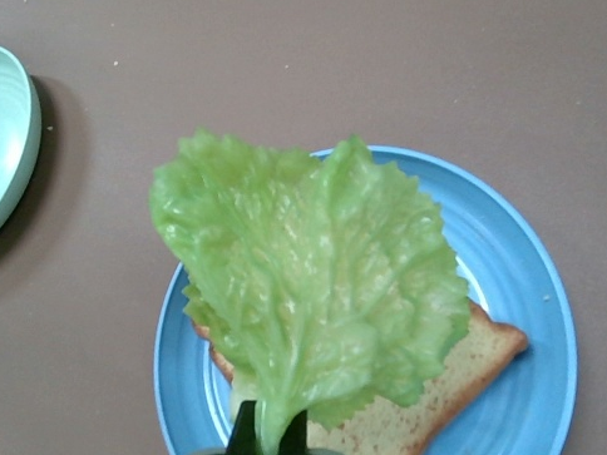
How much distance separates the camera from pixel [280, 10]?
34.3 cm

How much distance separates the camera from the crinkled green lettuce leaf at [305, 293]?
13.0 cm

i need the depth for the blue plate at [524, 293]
20.8 cm

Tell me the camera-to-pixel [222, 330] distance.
13.5 cm

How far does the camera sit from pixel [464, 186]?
22.5 cm

